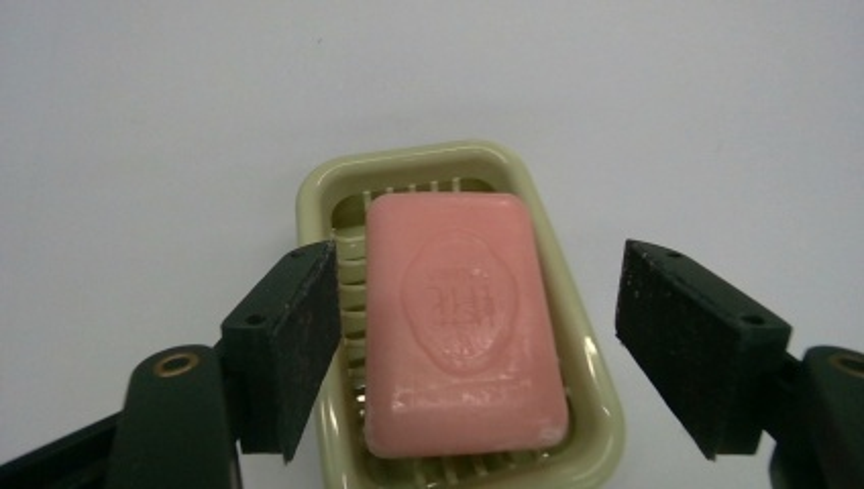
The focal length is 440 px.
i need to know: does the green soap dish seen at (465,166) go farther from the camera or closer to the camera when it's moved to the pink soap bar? closer
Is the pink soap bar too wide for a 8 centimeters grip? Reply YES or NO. NO
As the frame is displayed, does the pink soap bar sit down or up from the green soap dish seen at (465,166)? down
